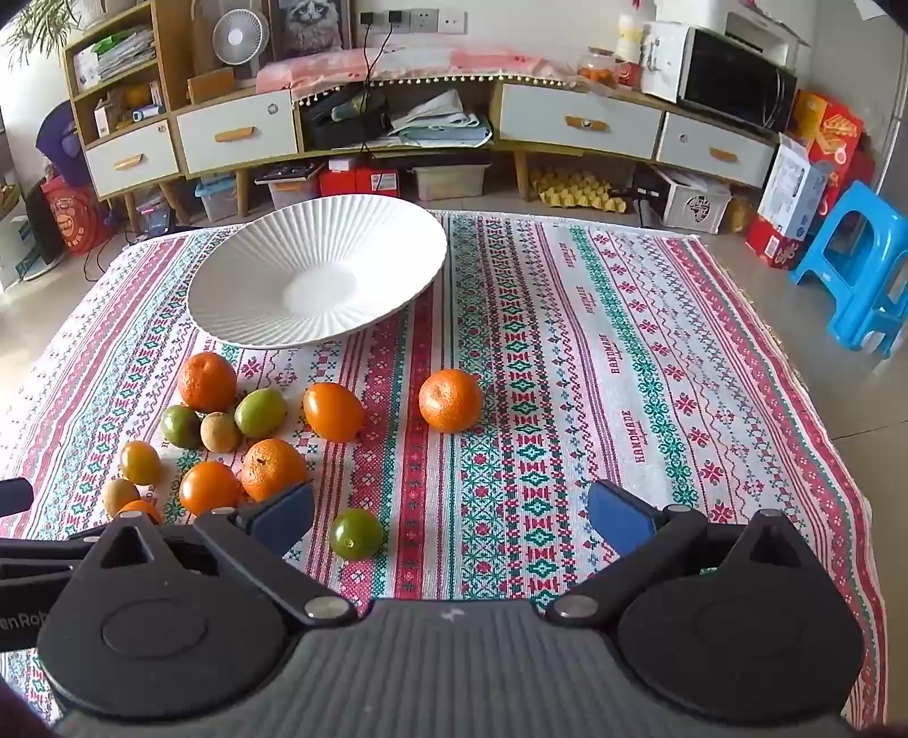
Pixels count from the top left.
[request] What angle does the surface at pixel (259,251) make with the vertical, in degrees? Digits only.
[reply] 63
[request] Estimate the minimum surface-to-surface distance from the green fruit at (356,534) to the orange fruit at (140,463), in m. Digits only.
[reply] 0.126
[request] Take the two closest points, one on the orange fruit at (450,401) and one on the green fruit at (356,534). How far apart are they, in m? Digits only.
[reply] 0.063
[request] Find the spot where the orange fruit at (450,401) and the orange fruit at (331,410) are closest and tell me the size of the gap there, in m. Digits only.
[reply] 0.033
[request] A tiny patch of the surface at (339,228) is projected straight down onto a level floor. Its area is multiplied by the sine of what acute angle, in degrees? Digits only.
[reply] 63
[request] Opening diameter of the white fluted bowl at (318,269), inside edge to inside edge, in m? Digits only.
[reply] 0.193
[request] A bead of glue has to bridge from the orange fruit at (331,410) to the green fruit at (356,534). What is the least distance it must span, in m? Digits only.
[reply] 0.046
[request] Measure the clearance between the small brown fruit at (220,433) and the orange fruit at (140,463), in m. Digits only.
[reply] 0.034
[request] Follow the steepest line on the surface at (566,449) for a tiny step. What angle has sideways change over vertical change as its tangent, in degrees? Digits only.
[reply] 90
